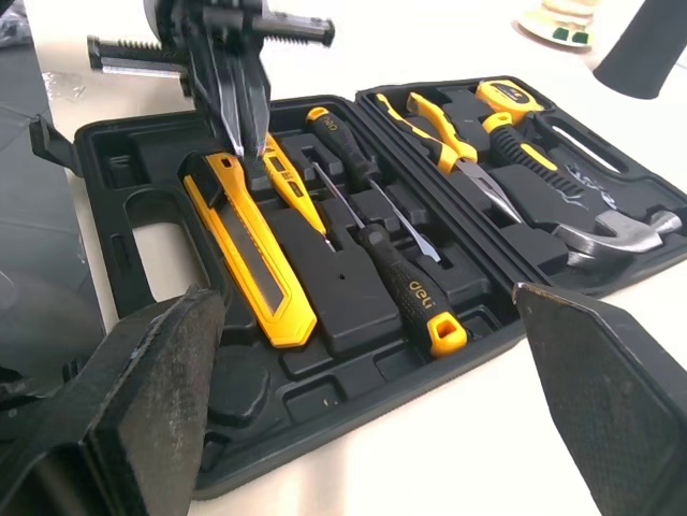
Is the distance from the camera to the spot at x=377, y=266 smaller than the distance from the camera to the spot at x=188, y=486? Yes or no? No
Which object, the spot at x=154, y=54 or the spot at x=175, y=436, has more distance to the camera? spot at x=154, y=54
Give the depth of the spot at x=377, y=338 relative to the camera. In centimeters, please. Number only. 20.1
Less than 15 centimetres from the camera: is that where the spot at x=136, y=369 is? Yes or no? Yes
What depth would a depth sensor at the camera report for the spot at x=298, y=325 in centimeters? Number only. 19.1
